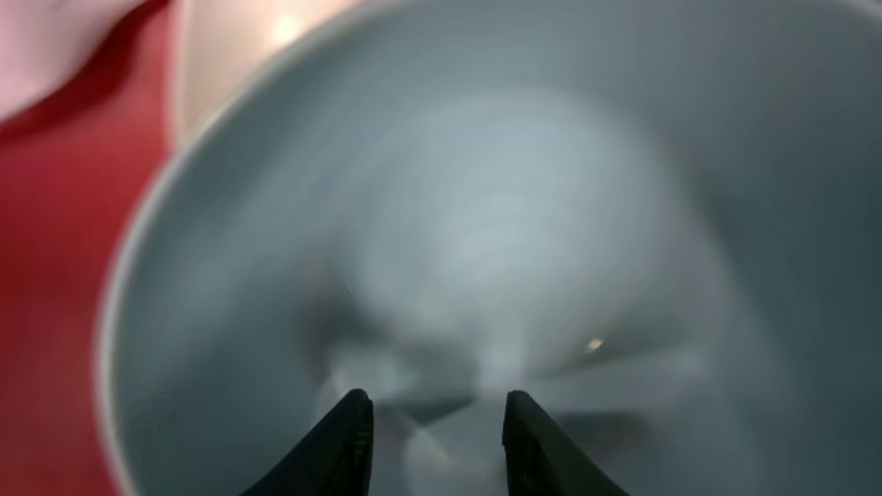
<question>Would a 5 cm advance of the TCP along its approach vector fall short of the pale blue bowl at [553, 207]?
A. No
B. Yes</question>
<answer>A. No</answer>
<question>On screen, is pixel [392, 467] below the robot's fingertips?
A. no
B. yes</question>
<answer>B. yes</answer>
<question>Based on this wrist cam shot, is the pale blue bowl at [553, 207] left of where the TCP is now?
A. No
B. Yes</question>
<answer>A. No</answer>
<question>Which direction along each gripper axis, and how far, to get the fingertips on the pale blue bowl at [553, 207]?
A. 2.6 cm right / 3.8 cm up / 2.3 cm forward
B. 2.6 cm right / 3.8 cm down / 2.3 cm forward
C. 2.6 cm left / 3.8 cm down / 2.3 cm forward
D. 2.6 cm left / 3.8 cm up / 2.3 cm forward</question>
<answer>A. 2.6 cm right / 3.8 cm up / 2.3 cm forward</answer>
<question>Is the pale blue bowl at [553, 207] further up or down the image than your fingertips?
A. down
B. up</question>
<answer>B. up</answer>
